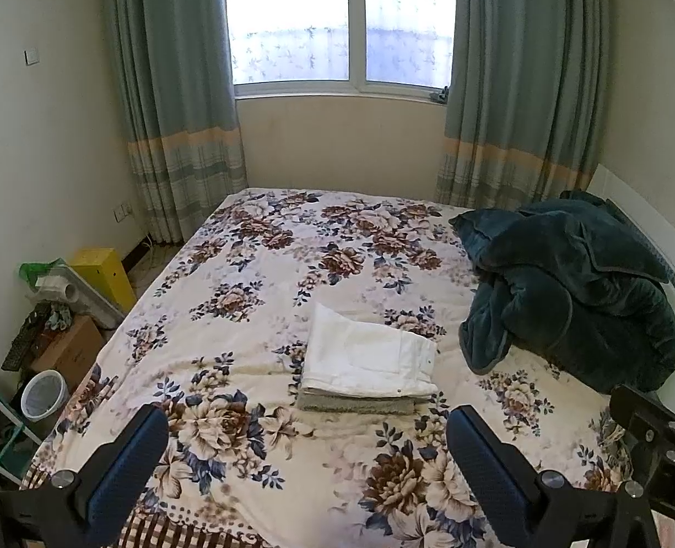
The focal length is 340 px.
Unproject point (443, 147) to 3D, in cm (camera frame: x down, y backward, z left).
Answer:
(-69.1, -170.2, -58.0)

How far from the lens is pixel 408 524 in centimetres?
56.3

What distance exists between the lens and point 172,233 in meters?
2.251

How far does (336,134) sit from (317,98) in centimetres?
22.8

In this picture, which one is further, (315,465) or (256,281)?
(256,281)

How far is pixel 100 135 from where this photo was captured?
1632 mm

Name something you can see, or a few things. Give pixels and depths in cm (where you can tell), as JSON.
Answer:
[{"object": "window", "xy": [338, 11]}, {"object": "big bed", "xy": [247, 320], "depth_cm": 102.7}, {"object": "blanket", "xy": [573, 287], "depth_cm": 86.2}]

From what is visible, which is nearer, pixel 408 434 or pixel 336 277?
pixel 408 434

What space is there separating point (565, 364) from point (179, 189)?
226.2 centimetres

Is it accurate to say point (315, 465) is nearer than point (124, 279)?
Yes

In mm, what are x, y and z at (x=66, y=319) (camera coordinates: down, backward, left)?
(192, -1292, 1341)

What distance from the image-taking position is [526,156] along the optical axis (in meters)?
1.617

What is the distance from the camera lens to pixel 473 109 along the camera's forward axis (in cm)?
151.9

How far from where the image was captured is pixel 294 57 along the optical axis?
1.723 m

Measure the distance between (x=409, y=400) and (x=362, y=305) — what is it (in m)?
0.389

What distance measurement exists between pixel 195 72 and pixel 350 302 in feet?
5.299

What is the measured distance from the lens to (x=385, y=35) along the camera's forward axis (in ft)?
5.261

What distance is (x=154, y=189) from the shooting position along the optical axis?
2.063 m
